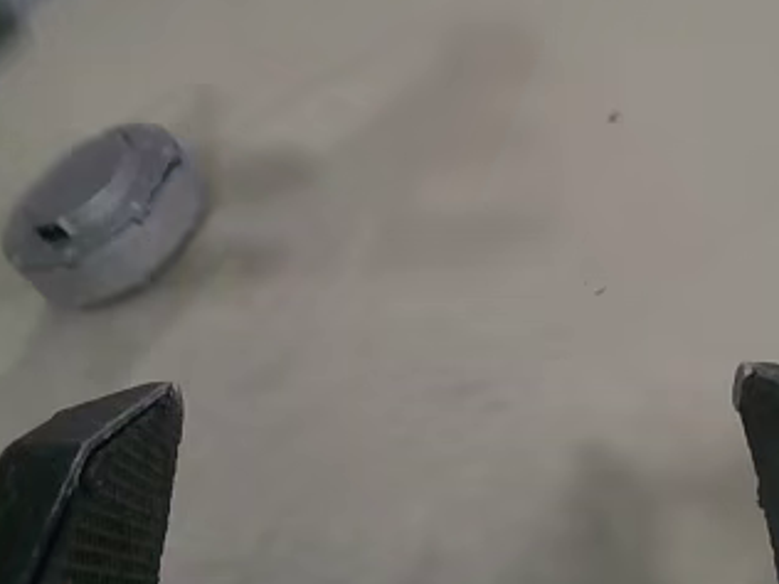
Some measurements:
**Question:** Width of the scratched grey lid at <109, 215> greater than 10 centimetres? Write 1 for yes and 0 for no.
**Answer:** 0

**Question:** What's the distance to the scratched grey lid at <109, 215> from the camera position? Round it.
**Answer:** 39 centimetres

